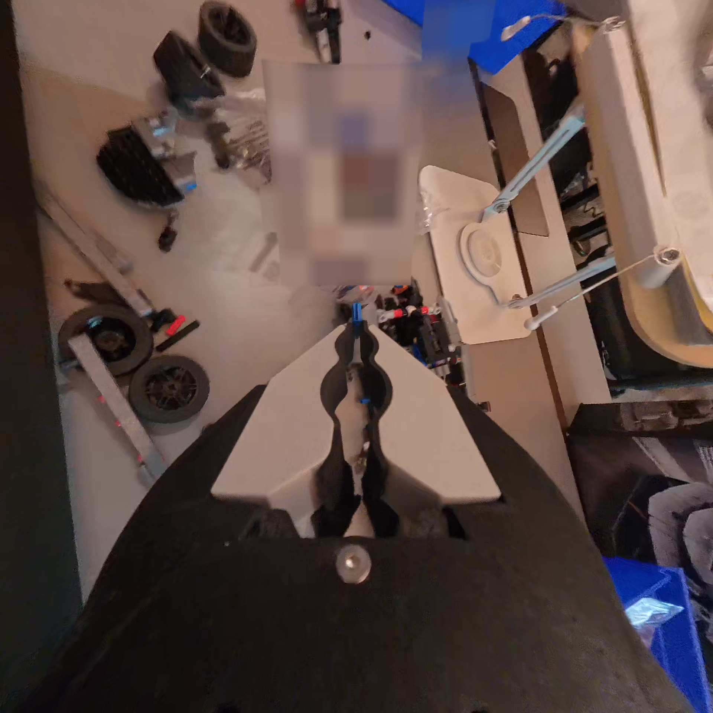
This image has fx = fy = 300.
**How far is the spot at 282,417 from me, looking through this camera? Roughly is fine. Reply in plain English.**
The spot at 282,417 is at a depth of 8 cm.

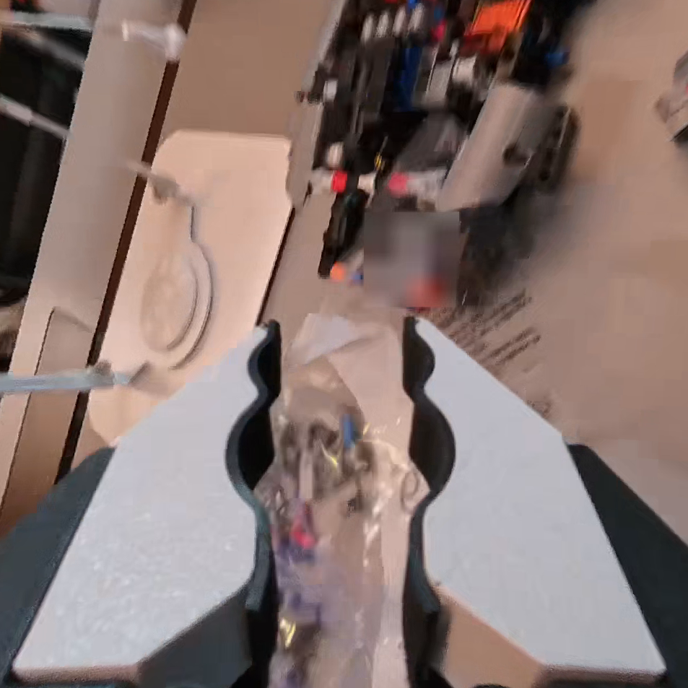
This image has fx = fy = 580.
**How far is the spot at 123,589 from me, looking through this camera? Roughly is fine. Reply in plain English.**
The spot at 123,589 is at a depth of 7 cm.

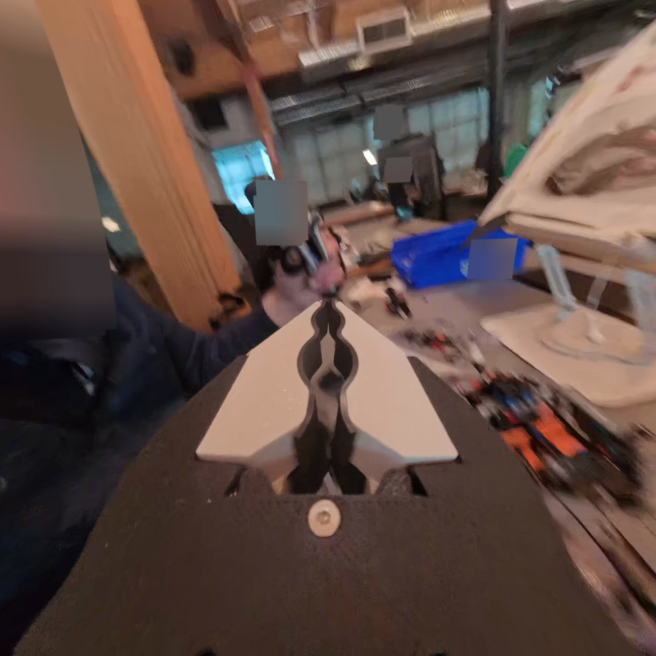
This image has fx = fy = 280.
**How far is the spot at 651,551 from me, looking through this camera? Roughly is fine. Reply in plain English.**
The spot at 651,551 is at a depth of 16 cm.

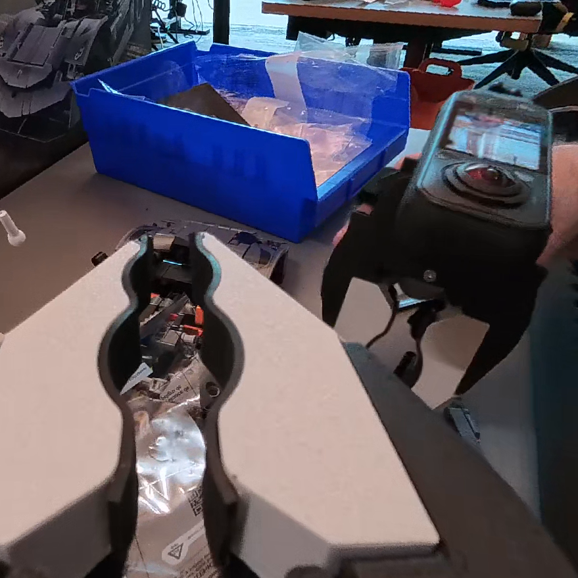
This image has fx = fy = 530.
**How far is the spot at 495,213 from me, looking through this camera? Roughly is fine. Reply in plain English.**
The spot at 495,213 is at a depth of 18 cm.

